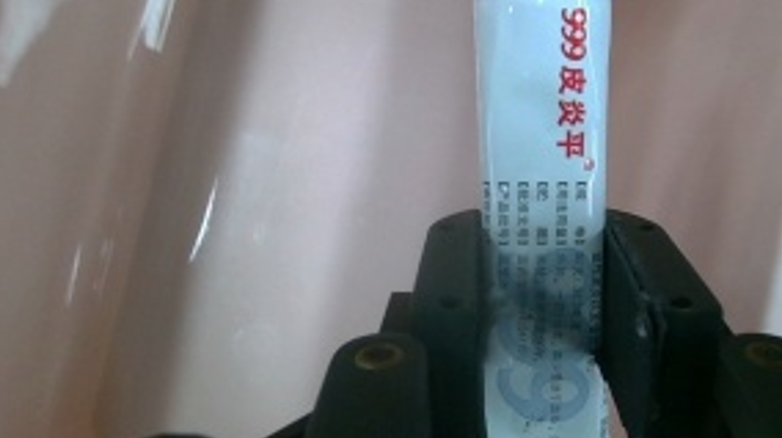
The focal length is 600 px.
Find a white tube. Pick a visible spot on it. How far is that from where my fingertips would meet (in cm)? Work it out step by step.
Where the fingertips would meet: pixel (539, 257), depth ≈ 11.2 cm
White tube: pixel (538, 155), depth ≈ 9.4 cm
Forward = object depth - fingertip depth = 9.4 - 11.2 = -1.8 cm
Right of the fingertips ≈ -0.2 cm
Down from the fingertips ≈ -1.7 cm
Distance = √(forward² + right² + down²) = √((-1.8)² + (-0.2)² + (-1.7)²) = 2.5 cm
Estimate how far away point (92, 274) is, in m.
0.19
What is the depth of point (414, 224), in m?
0.22
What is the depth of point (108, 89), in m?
0.19
